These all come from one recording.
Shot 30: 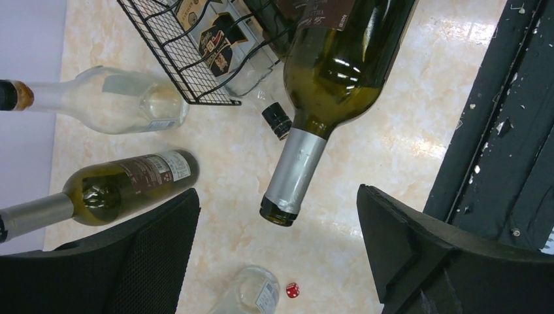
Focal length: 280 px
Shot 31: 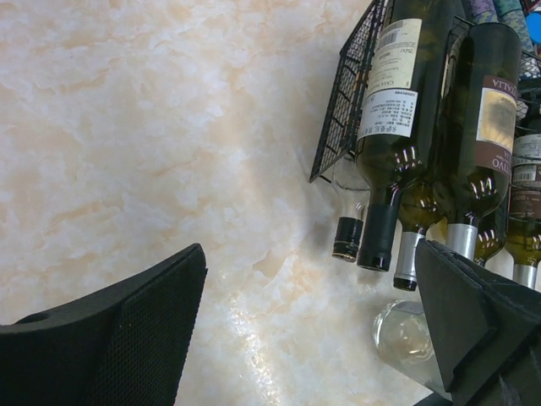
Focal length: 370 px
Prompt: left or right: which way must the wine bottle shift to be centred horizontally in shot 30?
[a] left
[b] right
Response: b

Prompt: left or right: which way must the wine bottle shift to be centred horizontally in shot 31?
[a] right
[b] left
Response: b

